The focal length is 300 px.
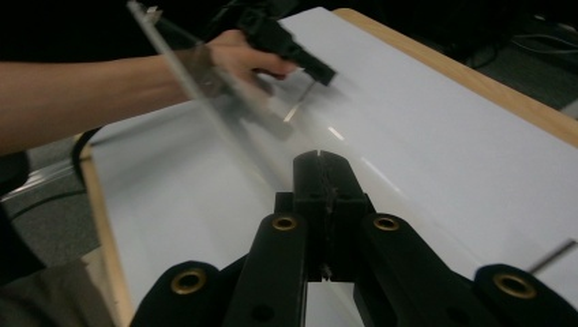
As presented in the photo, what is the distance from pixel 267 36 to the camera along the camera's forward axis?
339 millimetres

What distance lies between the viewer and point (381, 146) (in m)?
0.372

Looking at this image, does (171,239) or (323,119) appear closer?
(171,239)

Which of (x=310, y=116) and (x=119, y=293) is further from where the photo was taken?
(x=310, y=116)

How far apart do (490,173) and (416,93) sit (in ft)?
0.516

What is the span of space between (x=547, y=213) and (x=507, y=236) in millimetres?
57

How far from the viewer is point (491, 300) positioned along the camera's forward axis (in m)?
0.052

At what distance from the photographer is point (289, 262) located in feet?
0.197

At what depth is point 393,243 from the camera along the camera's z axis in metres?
0.066

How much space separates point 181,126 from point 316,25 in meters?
0.349

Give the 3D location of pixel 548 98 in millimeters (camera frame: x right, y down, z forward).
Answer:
(1222, -303, 1382)

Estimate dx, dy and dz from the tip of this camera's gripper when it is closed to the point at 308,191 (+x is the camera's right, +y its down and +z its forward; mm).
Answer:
(-3, 1, -30)

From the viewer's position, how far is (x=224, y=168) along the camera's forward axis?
362 mm

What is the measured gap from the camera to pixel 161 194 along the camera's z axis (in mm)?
341

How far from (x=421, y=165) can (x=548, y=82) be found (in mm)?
1638

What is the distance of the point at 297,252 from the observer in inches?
2.48

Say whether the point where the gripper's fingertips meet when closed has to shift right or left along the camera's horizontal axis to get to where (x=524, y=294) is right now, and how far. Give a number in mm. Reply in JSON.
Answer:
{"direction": "right", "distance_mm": 34}

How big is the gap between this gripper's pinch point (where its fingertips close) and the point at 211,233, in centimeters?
22.2

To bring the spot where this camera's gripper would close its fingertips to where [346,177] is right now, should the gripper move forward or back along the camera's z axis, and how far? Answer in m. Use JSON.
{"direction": "back", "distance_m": 0.023}

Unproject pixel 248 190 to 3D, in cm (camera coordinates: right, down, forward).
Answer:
(-4.5, 3.1, 33.9)

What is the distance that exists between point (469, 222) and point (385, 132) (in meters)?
0.145

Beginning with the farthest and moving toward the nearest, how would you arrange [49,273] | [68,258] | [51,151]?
[51,151]
[68,258]
[49,273]

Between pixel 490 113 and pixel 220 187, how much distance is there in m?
0.369

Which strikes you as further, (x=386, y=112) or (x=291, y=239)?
(x=386, y=112)

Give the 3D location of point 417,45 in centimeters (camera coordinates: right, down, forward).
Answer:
(24.0, -21.8, 54.7)

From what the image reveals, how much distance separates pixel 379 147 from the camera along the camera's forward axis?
1.213ft

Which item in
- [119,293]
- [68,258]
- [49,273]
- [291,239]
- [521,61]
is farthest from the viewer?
[521,61]
